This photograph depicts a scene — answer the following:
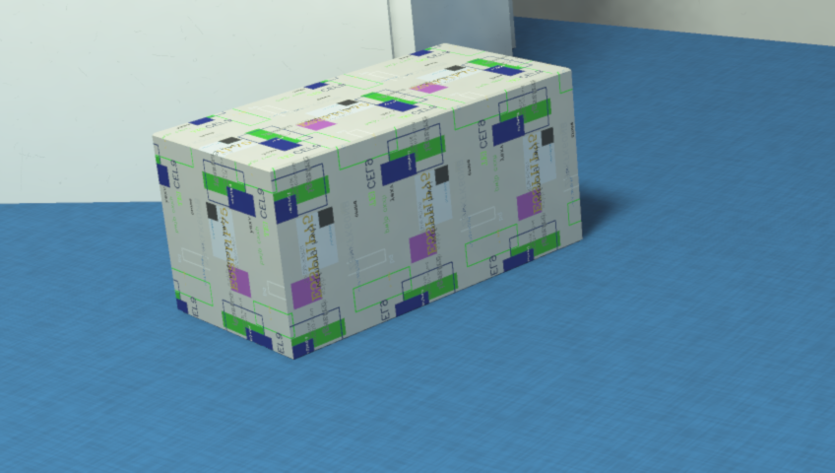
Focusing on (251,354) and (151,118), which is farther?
(151,118)

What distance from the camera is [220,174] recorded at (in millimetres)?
613

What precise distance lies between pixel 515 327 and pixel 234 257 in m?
0.096

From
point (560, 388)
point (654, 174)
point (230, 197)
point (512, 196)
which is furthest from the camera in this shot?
point (654, 174)

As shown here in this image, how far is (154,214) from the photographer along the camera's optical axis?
0.764 meters

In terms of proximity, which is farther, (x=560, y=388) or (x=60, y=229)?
(x=60, y=229)

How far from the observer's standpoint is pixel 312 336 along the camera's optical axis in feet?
2.019

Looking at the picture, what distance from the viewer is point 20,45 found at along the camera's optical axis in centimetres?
76.7

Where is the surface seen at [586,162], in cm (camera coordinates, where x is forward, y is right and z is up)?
(77.6, 7.0, 3.1)

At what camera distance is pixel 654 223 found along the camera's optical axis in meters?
0.702

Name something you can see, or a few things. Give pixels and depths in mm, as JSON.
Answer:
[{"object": "box", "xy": [368, 194], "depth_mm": 618}]

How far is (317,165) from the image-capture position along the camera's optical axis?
1.974 ft

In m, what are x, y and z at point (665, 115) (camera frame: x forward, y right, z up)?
(0.826, 0.109, 0.053)

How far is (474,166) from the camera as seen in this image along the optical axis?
2.122ft

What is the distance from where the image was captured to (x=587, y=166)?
2.530ft

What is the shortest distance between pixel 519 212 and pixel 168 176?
12.5cm

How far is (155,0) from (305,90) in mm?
107

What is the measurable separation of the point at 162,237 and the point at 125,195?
5.3 cm
